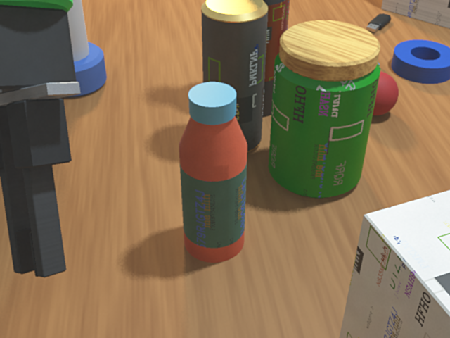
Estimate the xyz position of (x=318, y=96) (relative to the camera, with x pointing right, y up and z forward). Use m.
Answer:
(0.067, 0.051, 0.425)

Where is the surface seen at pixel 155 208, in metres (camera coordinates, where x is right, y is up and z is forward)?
(-0.056, -0.032, 0.480)

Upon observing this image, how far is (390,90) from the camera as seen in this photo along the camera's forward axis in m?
0.560

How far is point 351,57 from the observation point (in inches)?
16.47

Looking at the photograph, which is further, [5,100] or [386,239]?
[5,100]

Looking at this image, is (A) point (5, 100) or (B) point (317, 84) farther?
(B) point (317, 84)

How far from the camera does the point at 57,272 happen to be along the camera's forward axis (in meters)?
0.310

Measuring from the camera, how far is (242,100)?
1.631ft

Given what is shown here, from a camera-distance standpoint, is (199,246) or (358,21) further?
(358,21)

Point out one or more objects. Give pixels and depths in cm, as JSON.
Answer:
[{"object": "can", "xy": [238, 57], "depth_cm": 47.1}]

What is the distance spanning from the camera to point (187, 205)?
16.18 inches

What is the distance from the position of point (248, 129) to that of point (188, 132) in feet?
0.472

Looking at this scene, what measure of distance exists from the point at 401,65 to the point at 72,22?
346mm

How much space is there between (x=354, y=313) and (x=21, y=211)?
0.594 ft

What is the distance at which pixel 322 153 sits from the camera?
0.455 metres

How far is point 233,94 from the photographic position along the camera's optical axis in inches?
14.64

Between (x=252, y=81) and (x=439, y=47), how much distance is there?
28.4cm

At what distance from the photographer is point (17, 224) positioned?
1.048 ft
